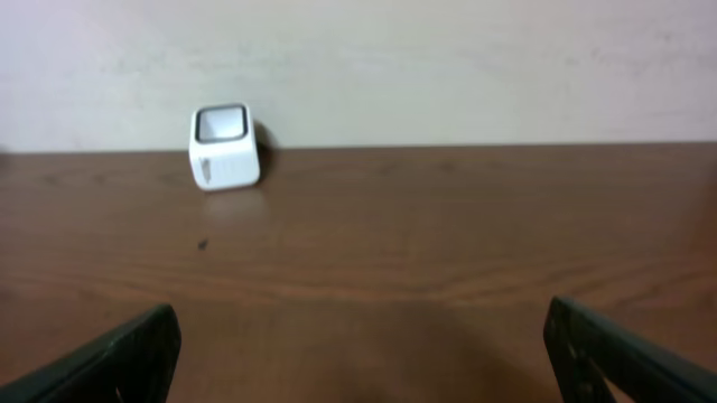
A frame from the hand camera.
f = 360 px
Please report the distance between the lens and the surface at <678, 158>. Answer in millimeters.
Maybe 516 mm.

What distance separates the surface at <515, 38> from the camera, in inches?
It's 19.6 in away.

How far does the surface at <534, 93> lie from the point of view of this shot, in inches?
About 21.0 in from the camera.

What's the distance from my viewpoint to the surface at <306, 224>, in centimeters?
It's 42.0 cm away.

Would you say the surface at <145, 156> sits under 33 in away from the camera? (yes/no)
Yes.

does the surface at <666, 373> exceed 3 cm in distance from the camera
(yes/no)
Yes.

